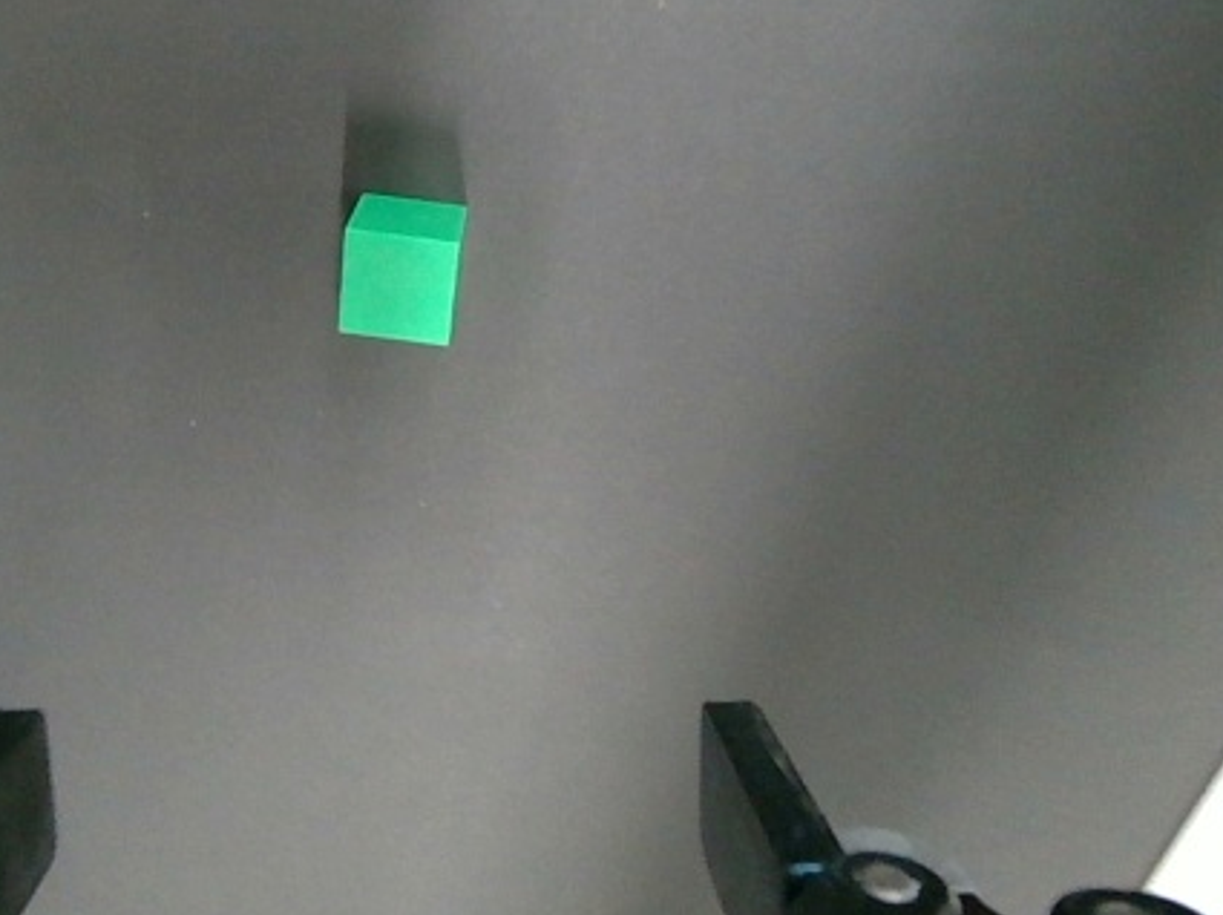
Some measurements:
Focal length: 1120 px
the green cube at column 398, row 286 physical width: 3.6 cm
